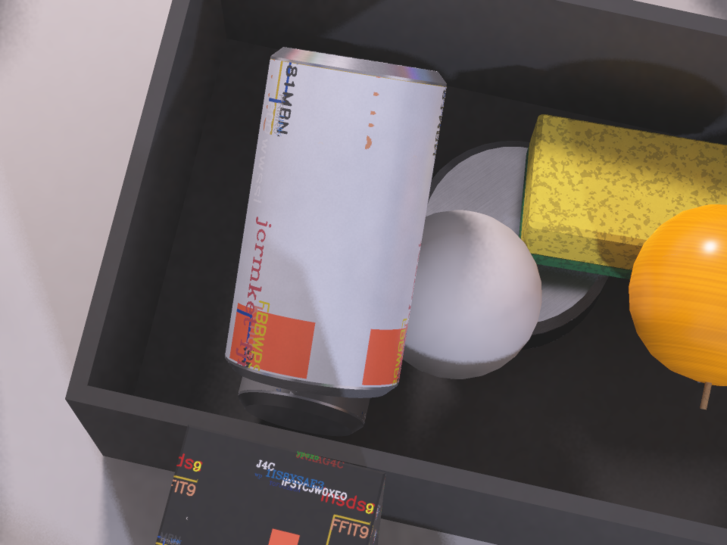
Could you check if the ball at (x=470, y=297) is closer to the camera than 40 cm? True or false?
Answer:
false
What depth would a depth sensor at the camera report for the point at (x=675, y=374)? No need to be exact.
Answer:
around 87 cm
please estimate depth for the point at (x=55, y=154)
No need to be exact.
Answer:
around 89 cm
